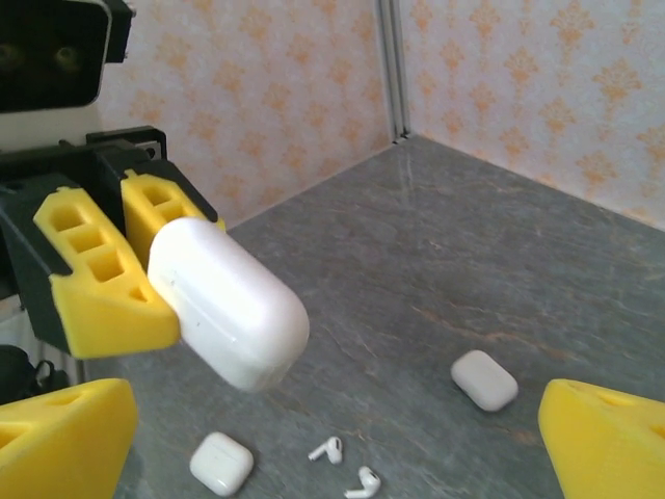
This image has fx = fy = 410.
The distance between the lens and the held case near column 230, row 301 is 11.8 centimetres.
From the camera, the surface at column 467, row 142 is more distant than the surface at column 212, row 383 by 30.4 centimetres.
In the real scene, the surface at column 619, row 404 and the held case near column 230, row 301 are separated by 9.6 centimetres, point to point.
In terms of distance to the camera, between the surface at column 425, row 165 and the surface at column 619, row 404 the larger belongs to the surface at column 425, row 165.
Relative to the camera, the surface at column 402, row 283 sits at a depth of 53.8 centimetres.
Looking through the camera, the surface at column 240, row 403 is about 44.8 centimetres away.
